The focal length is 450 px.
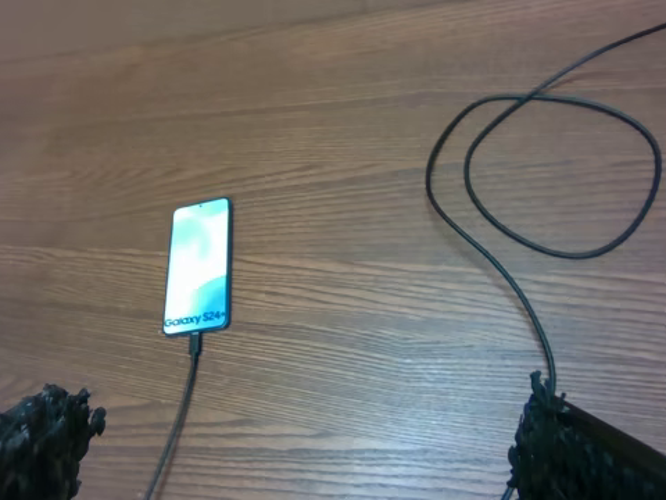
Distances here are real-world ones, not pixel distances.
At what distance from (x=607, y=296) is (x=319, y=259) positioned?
0.26m

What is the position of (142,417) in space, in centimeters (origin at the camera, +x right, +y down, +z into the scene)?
(-19.0, 16.7, 43.7)

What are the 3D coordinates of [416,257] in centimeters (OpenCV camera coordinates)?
(8.1, 0.7, 44.6)

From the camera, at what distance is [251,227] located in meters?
0.51

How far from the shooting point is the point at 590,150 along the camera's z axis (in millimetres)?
453

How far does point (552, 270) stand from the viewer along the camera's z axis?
0.41m

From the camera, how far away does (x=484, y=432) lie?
367 millimetres

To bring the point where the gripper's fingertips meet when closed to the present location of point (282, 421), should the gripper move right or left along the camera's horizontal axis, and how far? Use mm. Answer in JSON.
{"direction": "left", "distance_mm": 40}

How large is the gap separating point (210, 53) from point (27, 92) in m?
0.36

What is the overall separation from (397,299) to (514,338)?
0.10m

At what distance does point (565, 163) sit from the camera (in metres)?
0.45

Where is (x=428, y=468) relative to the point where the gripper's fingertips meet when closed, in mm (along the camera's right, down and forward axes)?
(82, 140, 270)

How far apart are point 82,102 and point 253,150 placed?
349mm

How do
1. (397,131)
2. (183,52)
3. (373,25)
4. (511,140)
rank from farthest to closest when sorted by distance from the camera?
(183,52)
(373,25)
(397,131)
(511,140)

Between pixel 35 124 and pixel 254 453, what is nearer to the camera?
pixel 254 453

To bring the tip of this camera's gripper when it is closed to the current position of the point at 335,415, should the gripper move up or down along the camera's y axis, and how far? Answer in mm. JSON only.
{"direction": "down", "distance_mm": 112}

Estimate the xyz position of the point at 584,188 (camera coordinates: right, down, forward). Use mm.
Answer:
(237, -58, 438)

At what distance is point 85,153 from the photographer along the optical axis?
635mm

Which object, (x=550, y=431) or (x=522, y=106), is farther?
(x=522, y=106)

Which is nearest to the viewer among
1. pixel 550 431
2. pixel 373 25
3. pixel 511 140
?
pixel 550 431

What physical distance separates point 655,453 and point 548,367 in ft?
1.10

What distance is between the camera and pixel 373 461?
1.231ft

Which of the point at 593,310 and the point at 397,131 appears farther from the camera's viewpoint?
the point at 397,131

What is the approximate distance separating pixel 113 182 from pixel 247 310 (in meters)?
0.29

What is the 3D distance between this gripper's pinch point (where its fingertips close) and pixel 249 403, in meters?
0.35

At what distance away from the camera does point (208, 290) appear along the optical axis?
0.47m

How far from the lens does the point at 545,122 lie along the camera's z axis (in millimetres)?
479
